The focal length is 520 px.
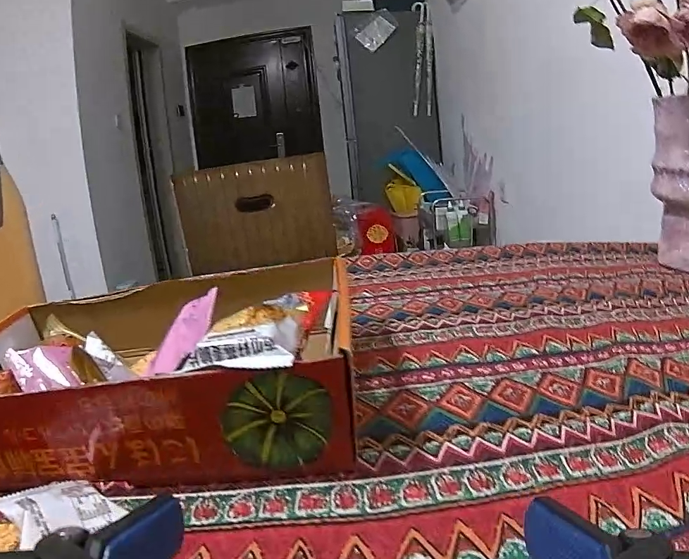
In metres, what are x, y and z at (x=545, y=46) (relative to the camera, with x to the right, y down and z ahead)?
(0.561, -0.697, 1.331)

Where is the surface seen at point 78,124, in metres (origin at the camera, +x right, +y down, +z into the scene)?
(-1.441, -0.908, 2.544)

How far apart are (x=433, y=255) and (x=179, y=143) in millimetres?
4166

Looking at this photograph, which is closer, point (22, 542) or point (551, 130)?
point (22, 542)

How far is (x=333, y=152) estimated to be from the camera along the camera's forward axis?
15.765 ft

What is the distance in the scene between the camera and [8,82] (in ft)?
7.97

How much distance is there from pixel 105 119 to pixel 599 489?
3.30 m

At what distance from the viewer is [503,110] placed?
1.81 metres

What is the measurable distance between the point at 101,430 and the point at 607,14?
1201mm

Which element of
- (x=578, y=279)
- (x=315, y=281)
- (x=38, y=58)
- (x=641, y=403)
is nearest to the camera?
(x=641, y=403)

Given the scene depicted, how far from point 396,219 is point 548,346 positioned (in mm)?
1809

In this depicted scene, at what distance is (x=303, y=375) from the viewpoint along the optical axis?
0.25 meters

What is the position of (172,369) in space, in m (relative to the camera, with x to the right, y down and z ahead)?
(-0.095, 0.047, 0.276)

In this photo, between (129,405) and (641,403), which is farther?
(641,403)

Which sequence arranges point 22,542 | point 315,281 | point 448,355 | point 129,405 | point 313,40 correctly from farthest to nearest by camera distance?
point 313,40 → point 315,281 → point 448,355 → point 129,405 → point 22,542

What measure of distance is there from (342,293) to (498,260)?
40.3 centimetres

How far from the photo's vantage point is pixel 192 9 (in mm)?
4325

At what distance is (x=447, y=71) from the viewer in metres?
2.63

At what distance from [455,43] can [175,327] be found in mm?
2457

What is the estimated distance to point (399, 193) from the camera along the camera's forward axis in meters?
2.72

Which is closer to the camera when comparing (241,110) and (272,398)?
(272,398)

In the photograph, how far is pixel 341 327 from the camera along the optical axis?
0.922 feet

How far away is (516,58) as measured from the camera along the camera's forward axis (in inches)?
61.86
